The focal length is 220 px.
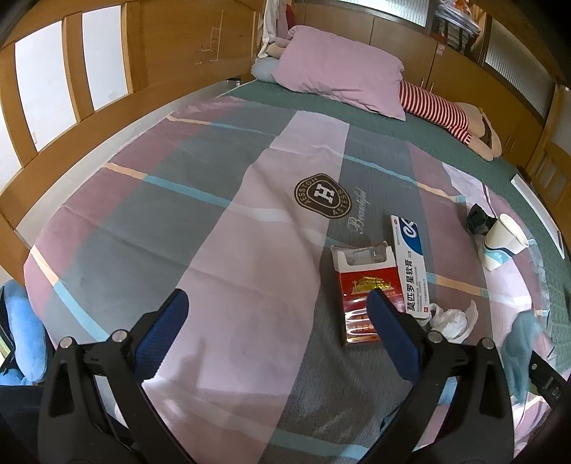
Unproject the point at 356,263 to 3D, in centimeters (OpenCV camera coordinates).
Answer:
(7.4, 3.1, 19.0)

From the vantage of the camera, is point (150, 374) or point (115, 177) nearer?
point (150, 374)

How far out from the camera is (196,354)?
15.0cm

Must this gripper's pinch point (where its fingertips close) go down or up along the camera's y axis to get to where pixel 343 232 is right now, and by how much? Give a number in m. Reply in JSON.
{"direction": "up", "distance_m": 0.031}

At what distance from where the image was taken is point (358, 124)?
50.2 centimetres

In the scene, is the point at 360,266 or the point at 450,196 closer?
the point at 360,266

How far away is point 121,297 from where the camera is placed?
0.555ft

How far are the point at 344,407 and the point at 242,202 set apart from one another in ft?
0.808

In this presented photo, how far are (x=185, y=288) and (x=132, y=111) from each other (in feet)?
1.390

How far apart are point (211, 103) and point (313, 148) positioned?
32.9 centimetres

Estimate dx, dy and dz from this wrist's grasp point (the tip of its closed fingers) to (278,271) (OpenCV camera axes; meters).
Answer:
(0.003, 0.006, 0.079)

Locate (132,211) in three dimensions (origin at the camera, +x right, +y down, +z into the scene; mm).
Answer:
(-188, -23, 241)

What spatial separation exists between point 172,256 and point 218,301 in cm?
7.1

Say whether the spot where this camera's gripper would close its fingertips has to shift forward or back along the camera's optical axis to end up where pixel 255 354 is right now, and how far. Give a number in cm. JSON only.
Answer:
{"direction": "forward", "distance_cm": 2.6}

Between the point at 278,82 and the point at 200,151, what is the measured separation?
20.18 inches

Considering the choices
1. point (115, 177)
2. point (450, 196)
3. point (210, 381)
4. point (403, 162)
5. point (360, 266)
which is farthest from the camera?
point (403, 162)

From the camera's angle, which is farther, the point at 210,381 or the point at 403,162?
the point at 403,162

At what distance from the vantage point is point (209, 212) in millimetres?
251

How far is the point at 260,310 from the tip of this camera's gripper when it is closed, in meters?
0.065

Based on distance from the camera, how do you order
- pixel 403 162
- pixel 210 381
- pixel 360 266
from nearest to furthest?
pixel 210 381
pixel 360 266
pixel 403 162

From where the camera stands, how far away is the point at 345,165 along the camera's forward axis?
348 millimetres

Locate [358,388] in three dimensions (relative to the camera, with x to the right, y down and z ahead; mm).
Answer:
(69, 134, 138)

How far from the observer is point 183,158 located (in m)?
0.323

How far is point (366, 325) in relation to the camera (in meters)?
0.157

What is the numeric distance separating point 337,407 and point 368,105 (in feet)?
2.504

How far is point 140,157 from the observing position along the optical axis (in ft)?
1.053

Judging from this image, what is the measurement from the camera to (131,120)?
1.189ft
